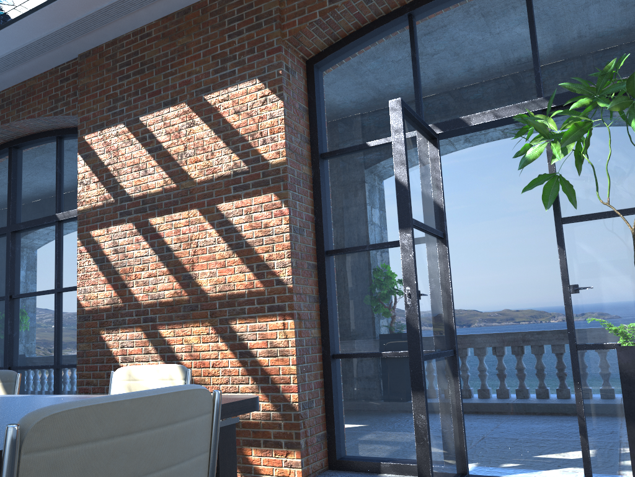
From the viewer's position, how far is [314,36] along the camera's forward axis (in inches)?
175

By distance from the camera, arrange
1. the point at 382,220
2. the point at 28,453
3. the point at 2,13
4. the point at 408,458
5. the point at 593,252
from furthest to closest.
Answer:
1. the point at 2,13
2. the point at 382,220
3. the point at 408,458
4. the point at 593,252
5. the point at 28,453

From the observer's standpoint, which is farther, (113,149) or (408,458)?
(113,149)

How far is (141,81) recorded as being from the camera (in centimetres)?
511

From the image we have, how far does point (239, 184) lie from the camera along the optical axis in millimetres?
4433

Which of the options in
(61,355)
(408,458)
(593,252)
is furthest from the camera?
(61,355)

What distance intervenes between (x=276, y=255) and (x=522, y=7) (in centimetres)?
252

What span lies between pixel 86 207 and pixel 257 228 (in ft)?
6.76

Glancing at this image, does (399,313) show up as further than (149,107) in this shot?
No

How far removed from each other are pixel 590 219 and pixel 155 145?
3.59 meters

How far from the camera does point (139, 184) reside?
4995 mm

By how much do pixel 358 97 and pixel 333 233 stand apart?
3.72 feet

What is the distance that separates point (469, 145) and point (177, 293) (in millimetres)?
4982

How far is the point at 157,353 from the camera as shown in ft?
15.4

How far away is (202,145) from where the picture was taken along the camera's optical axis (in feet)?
15.3

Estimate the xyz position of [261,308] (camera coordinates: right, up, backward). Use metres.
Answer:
(-0.43, -0.37, -4.21)

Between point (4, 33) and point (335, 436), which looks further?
point (4, 33)

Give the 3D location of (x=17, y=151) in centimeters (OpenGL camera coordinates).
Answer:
(-371, 134, -679)

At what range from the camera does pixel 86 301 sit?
5.19 metres

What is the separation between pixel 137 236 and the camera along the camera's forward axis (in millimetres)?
4940

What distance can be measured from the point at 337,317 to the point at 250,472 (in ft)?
4.41

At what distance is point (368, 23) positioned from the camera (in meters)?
4.44

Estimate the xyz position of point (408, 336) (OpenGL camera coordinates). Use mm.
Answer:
(540, -447, -3243)
